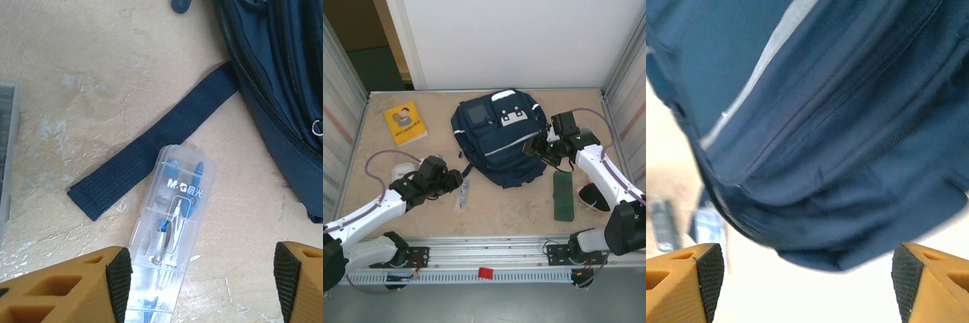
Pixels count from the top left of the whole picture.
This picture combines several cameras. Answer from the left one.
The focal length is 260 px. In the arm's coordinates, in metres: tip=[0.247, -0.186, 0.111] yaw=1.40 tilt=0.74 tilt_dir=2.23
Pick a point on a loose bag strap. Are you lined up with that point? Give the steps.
Loose bag strap: pixel (153, 141)
Where the gripper would land, going straight down: (125, 219)
Error right in the image ≈ 0.018 m
Error up in the image ≈ 0.053 m
Image right, in the arm's axes = (cos(yaw), sin(yaw)) = (cos(1.40), sin(1.40)) = (0.170, 0.985)
Image up, in the arm's axes = (-sin(yaw), cos(yaw)) = (-0.985, 0.170)
Move = error right · image right + error up · image up = 0.018 · (0.170, 0.985) + 0.053 · (-0.985, 0.170) = (-0.049, 0.027) m
Goal = tip + move = (0.247, -0.186) + (-0.049, 0.027) = (0.198, -0.159) m
Length of the move = √((-0.049)² + 0.027²) = 0.056 m
Lined up (within 0.02 m)? 0.056 ≥ 0.02, so no
